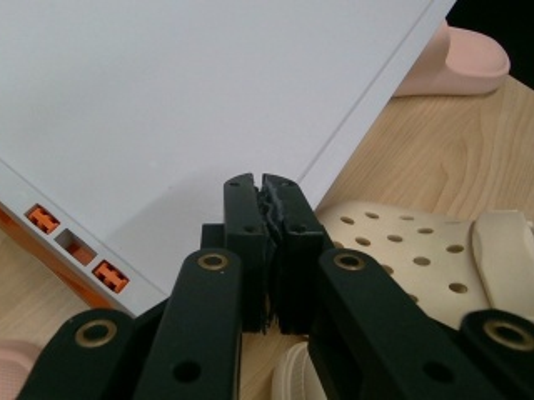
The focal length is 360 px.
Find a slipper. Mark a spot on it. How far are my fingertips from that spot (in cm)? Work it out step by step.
Where the fingertips would meet: at (252, 224), depth ≈ 11.4 cm
Slipper: at (461, 65), depth ≈ 39.0 cm
Ahead = object depth - fingertip depth = 39.0 - 11.4 = 27.6 cm
Right of the fingertips ≈ 25.0 cm
Down from the fingertips ≈ -15.4 cm
Distance = √(ahead² + right² + down²) = √(27.6² + 25.0² + (-15.4)²) = 40.3 cm
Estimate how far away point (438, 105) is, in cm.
40.4
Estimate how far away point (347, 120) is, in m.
0.14
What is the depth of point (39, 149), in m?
0.12
